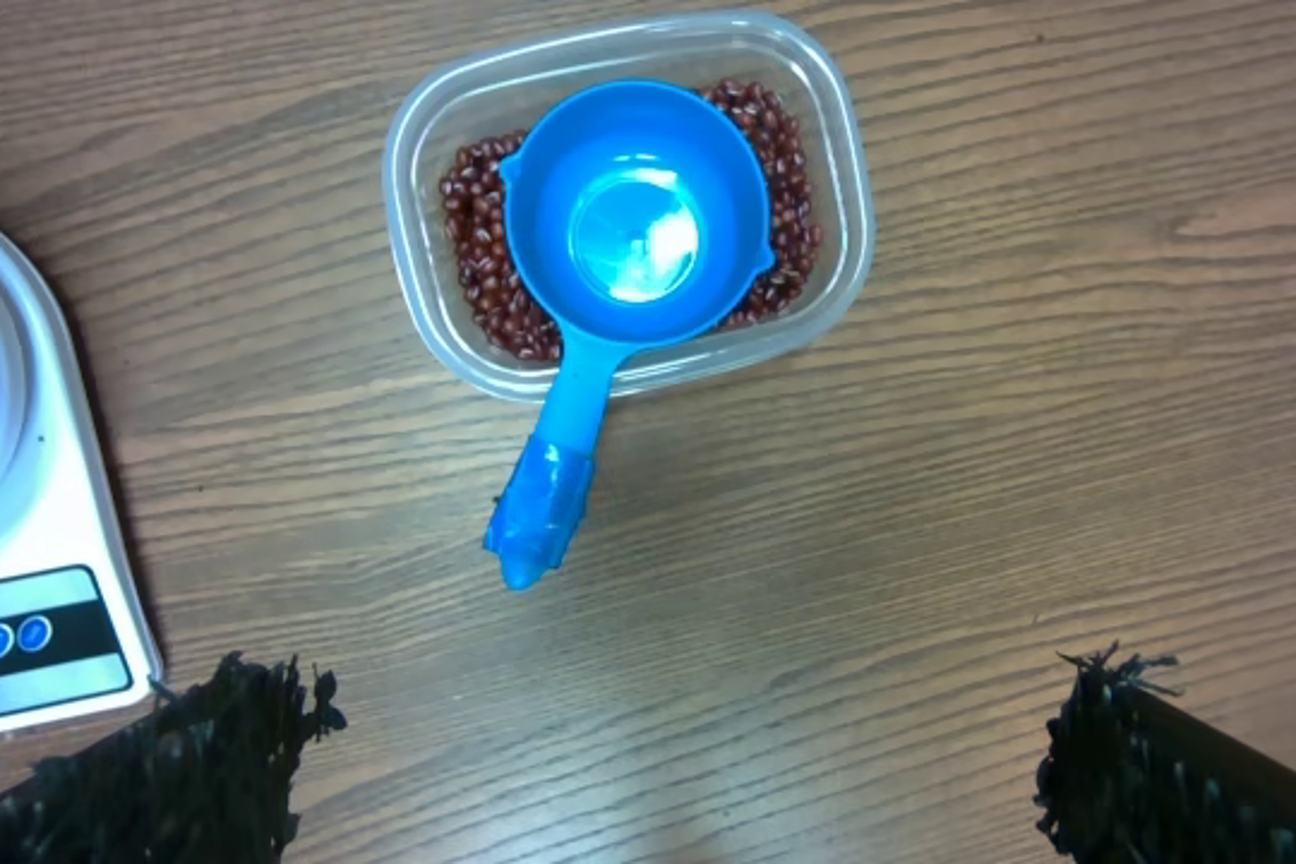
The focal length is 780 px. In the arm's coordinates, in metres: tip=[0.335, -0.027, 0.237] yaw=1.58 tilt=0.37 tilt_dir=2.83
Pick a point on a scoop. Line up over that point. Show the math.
Scoop: pixel (627, 231)
Spot straight below the gripper: (622, 462)
Gap right in the picture ≈ 0.002 m
Gap up in the picture ≈ 0.093 m
Picture right, in the arm's axes = (cos(yaw), sin(yaw)) = (cos(1.58), sin(1.58)) = (-0.009, 1.000)
Picture up, in the arm's axes = (-sin(yaw), cos(yaw)) = (-1.000, -0.009)
Move = gap right × picture right + gap up × picture up = 0.002 × (-0.009, 1.000) + 0.093 × (-1.000, -0.009) = (-0.093, 0.001) m
Goal = tip + move = (0.335, -0.027) + (-0.093, 0.001) = (0.242, -0.026) m
Distance to move = √((-0.093)² + 0.001²) = 0.093 m
Lined up before the move (within 0.02 m)? 0.093 ≥ 0.02, so no
